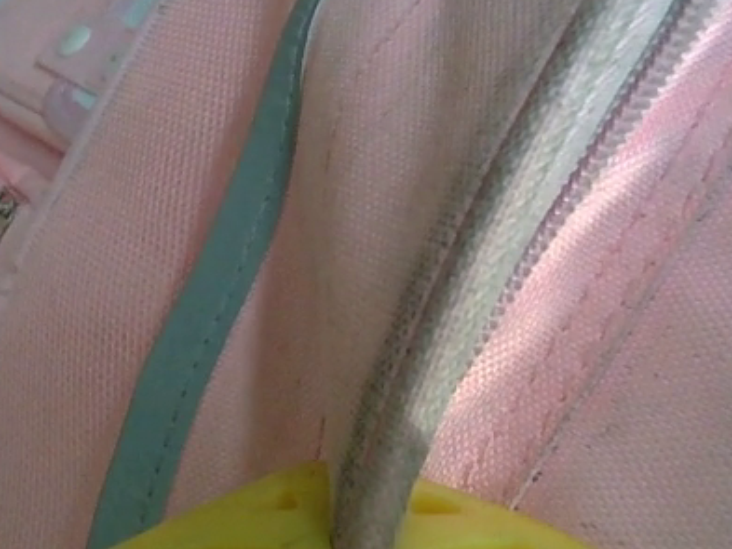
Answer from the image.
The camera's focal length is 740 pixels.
The z-distance from the camera to the point at column 110, row 317 is 168 mm.
Judging by eye, the point at column 129, row 203 is 177 mm from the camera.
The distance of the point at column 110, row 317 from the point at column 710, row 192 is about 128 mm.
